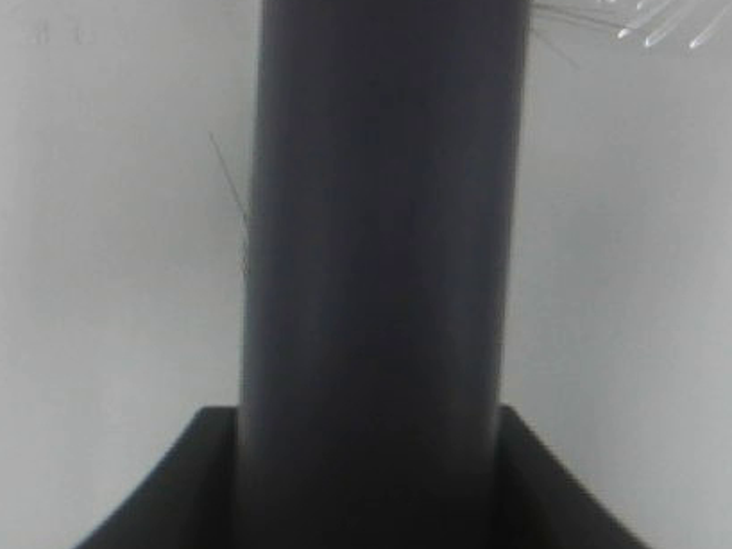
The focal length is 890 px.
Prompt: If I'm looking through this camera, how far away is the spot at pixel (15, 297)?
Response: 201 millimeters from the camera.

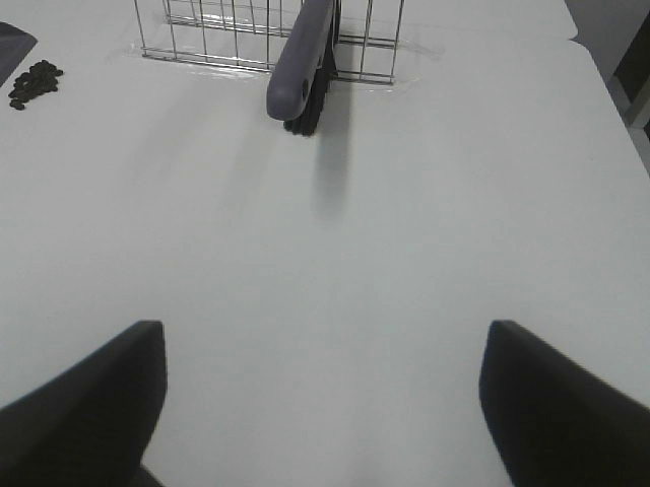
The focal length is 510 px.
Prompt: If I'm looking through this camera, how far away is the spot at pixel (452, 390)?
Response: 351 millimeters from the camera.

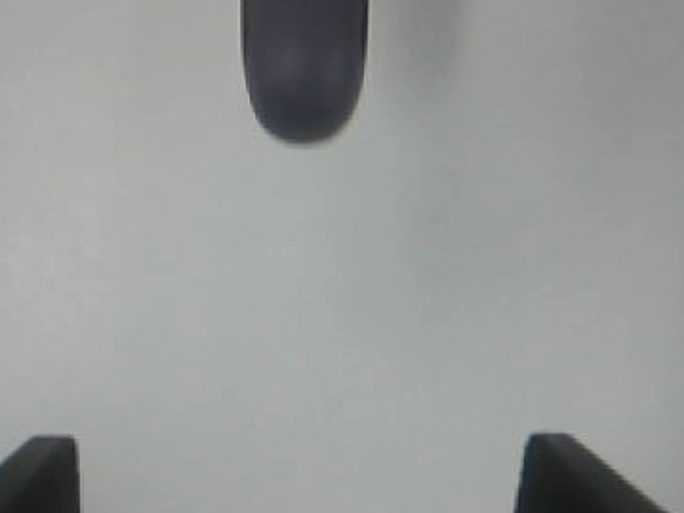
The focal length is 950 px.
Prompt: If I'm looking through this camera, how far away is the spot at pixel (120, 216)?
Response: 329 millimeters from the camera.

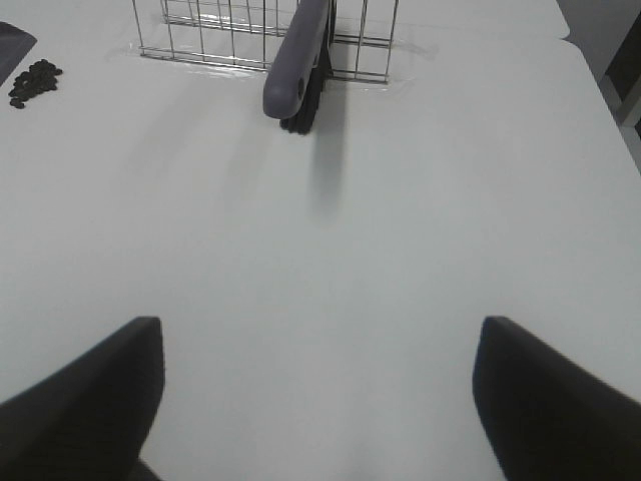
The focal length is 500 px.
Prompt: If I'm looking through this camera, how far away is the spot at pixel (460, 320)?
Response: 385 millimeters from the camera.

